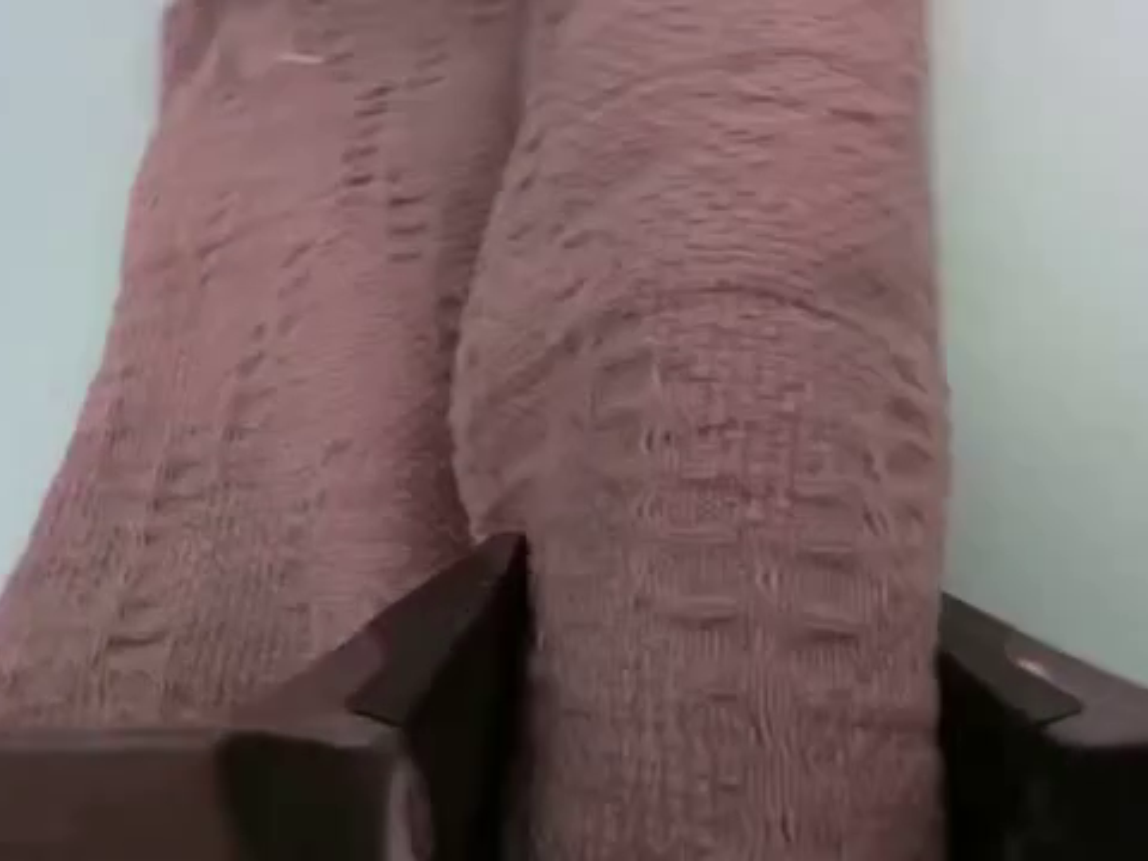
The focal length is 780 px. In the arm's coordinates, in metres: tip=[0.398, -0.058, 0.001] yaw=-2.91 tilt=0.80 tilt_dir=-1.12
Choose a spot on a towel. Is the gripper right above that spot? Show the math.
Towel: pixel (704, 479)
Going straight down, the gripper lands at: (661, 572)
Error right in the picture ≈ 0.010 m
Error up in the picture ≈ -0.002 m
Picture right, in the arm's axes = (cos(yaw), sin(yaw)) = (cos(-2.91), sin(-2.91)) = (-0.973, -0.230)
Picture up, in the arm's axes = (-sin(yaw), cos(yaw)) = (0.230, -0.973)
Move = error right × picture right + error up × picture up = 0.010 × (-0.973, -0.230) + (-0.002) × (0.230, -0.973) = (-0.010, 0.000) m
Target = tip + move = (0.398, -0.058) + (-0.010, 0.000) = (0.388, -0.058) m
Length of the move = √((-0.010)² + 0.000²) = 0.010 m
Lined up (within 0.02 m)? 0.010 < 0.02, so yes
